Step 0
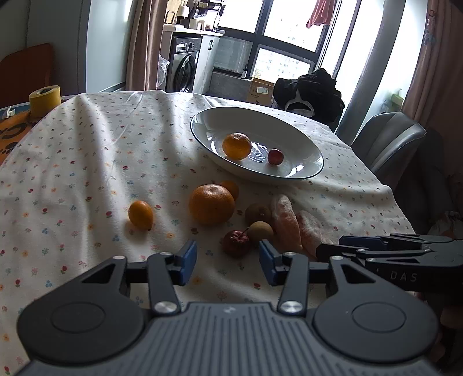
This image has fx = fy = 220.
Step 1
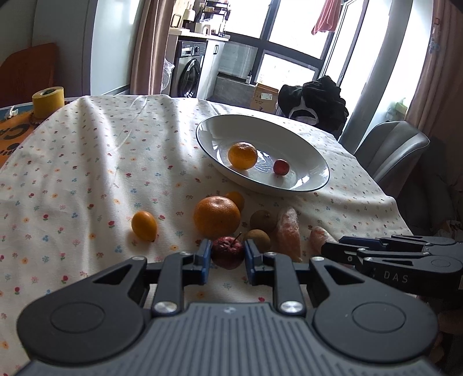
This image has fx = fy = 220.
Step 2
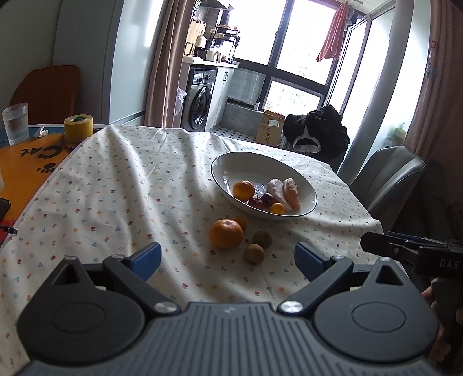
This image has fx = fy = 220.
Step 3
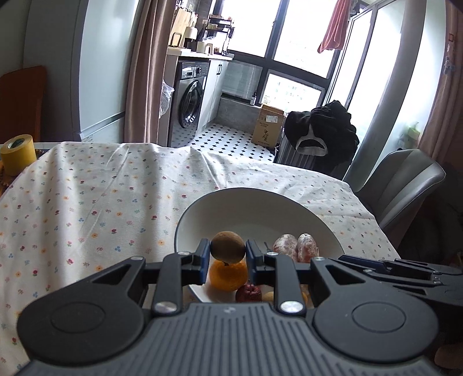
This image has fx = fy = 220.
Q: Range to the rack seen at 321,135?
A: 106.7 centimeters.
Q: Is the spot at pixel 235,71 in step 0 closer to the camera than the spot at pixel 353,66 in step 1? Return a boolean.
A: False
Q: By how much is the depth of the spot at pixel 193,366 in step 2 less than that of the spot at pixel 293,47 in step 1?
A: 215.0 centimeters.
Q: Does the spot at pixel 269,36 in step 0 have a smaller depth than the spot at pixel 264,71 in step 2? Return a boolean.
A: True
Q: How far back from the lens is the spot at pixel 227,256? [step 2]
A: 27.8 centimeters.
